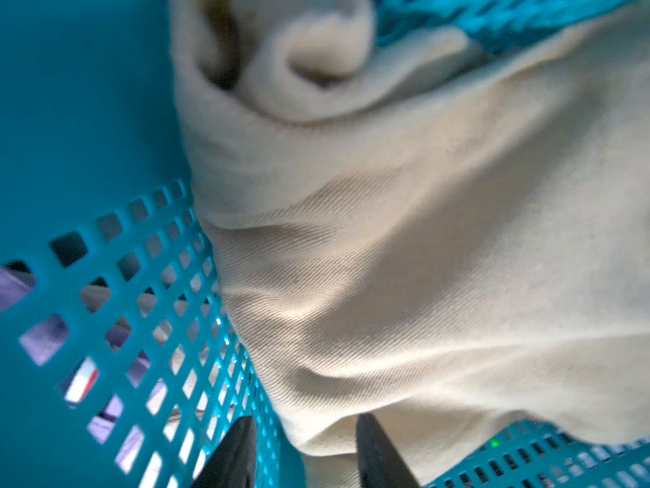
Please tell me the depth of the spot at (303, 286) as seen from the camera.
114 millimetres
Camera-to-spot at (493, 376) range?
143 millimetres
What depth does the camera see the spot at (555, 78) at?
99 millimetres
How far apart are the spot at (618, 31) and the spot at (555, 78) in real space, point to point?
22 millimetres
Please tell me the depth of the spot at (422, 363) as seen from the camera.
128 millimetres
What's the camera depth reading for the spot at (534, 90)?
100 millimetres
